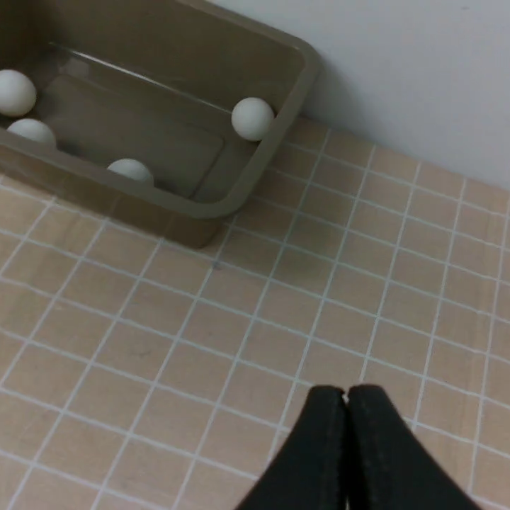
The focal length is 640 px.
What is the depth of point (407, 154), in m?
0.645
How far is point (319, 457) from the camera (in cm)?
8.9
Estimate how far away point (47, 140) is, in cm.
52.8
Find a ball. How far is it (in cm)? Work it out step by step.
Location: (10, 91)
Opposite edges: (0, 113), (20, 73)
Apparent size = √((20 − 0)² + (113 − 73)²) = 45 px
Actual size ≈ 3.8 cm
Distance = focal length × actual size ÷ apparent size = 640 × 3.8 ÷ 45 = 54.0 cm
